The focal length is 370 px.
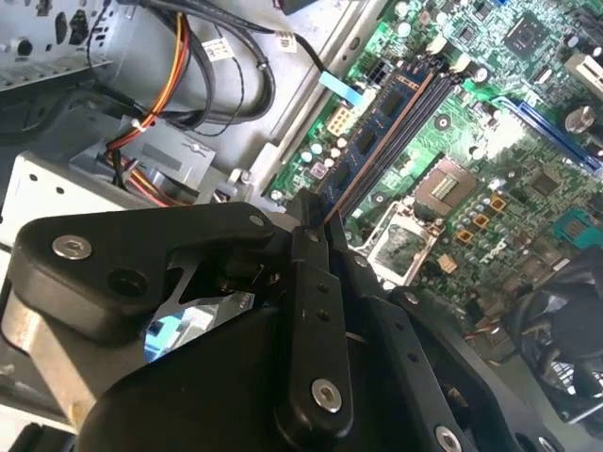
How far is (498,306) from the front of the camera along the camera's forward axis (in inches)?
12.91

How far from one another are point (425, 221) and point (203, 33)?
0.223 meters

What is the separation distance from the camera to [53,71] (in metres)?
0.199

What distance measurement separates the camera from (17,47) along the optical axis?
17.4 centimetres

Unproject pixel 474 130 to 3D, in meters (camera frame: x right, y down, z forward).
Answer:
(0.130, -0.071, 0.278)

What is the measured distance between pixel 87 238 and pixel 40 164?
93 mm

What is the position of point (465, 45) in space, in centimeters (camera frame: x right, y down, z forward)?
(11.1, -12.1, 24.9)

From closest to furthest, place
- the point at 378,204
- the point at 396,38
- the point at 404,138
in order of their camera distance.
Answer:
the point at 396,38 → the point at 404,138 → the point at 378,204

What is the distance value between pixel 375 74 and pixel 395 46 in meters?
0.024

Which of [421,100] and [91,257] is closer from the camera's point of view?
[91,257]

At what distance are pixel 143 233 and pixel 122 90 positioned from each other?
0.796 ft

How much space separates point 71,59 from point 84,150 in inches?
2.09

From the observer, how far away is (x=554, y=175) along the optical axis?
11.65 inches

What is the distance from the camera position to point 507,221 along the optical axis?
31.8cm

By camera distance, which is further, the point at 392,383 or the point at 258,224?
the point at 258,224

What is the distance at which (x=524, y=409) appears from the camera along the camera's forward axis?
0.278ft

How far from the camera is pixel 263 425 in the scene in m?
0.061

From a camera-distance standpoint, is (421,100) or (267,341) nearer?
(267,341)

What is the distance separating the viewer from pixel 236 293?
0.111 meters

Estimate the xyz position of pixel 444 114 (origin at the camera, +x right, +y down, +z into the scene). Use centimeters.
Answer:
(10.5, -8.1, 27.1)

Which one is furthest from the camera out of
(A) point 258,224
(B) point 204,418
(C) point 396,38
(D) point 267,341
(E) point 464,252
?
(E) point 464,252

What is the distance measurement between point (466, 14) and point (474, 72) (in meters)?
0.037

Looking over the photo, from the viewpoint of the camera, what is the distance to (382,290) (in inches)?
4.49
